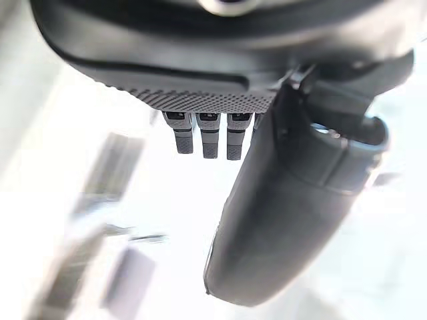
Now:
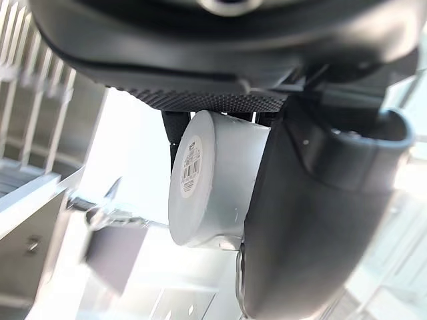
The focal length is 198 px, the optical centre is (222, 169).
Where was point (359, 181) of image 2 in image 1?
moved
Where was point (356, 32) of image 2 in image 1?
on the gripper
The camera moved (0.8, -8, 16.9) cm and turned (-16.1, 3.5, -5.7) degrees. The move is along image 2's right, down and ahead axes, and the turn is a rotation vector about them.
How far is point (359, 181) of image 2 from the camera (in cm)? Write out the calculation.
Same point in image 1: it moved, so can't triangulate
Depth ≈ 4.4 cm
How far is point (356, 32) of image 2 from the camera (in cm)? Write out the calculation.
Same point in image 1: it moves with the camera, so can't triangulate
Depth ≈ 3.6 cm
